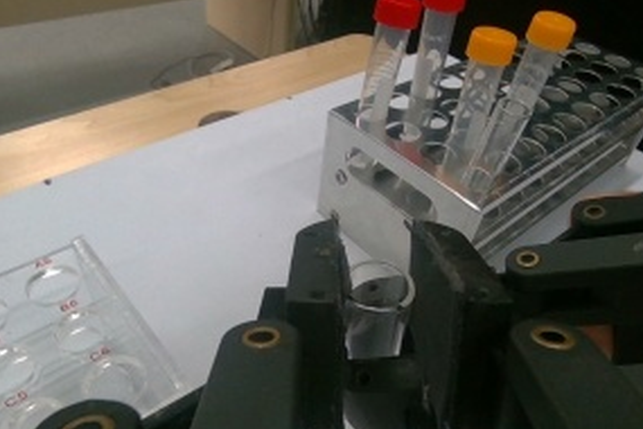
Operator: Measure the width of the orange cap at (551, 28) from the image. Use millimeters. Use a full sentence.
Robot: To fit around the orange cap at (551, 28), the fingers should spread 20 millimeters.
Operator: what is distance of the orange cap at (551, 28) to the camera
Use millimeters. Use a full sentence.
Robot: Measured from the camera, the orange cap at (551, 28) is 237 millimeters away.
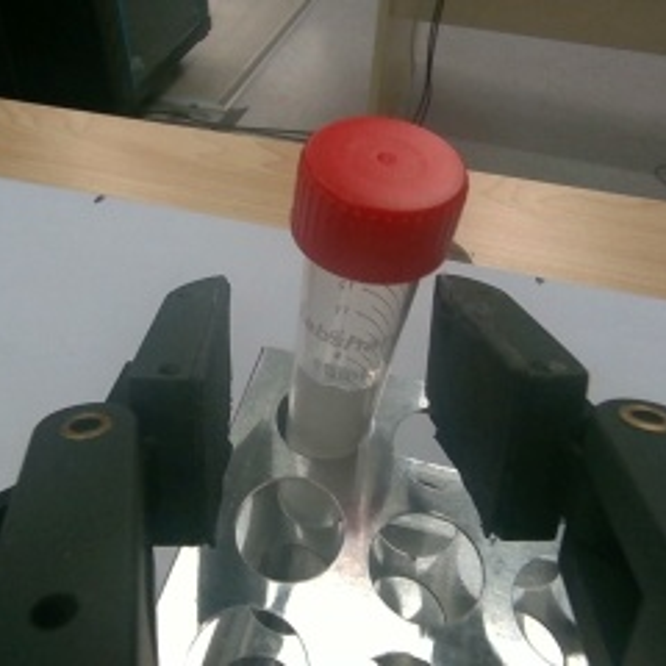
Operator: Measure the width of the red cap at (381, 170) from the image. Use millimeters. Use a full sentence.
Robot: To fit around the red cap at (381, 170), the fingers should spread 19 millimeters.
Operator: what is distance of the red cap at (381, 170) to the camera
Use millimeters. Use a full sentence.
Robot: Measured from the camera, the red cap at (381, 170) is 72 millimeters away.
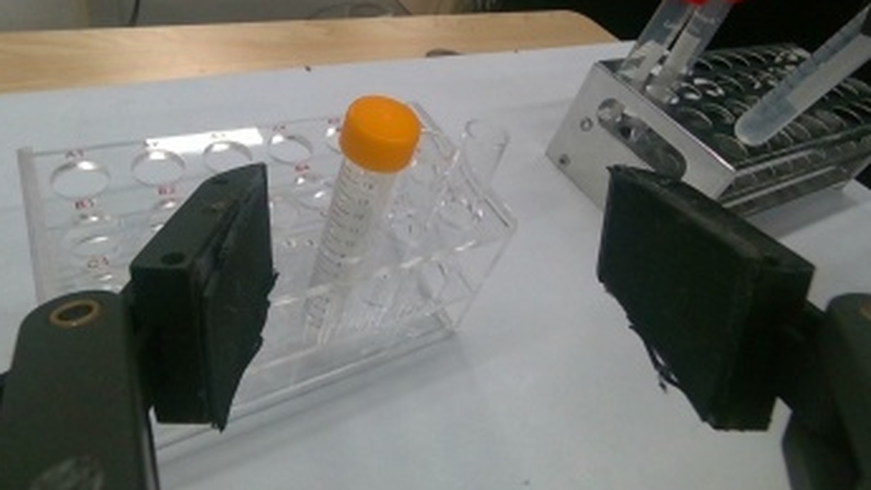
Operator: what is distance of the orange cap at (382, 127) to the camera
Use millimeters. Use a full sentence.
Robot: Measured from the camera, the orange cap at (382, 127) is 144 millimeters away.
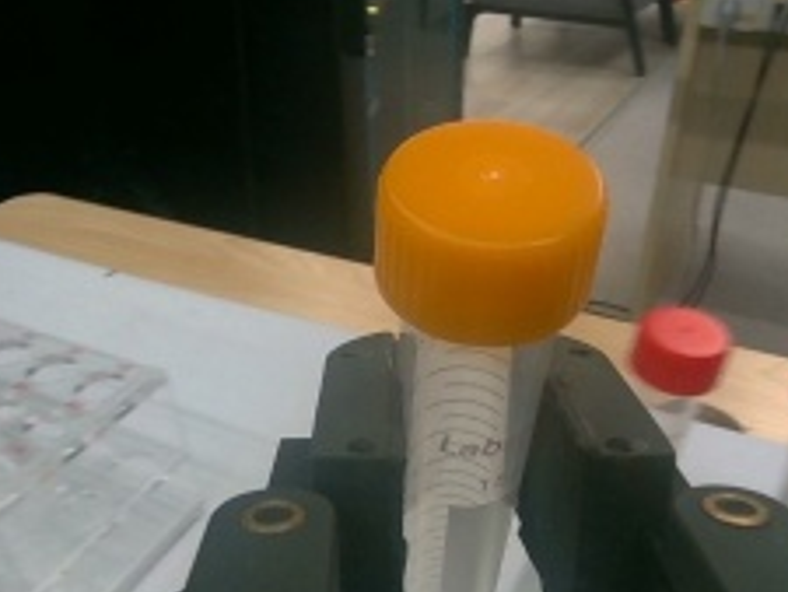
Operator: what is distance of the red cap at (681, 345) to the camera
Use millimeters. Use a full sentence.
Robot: Measured from the camera, the red cap at (681, 345) is 169 millimeters away.
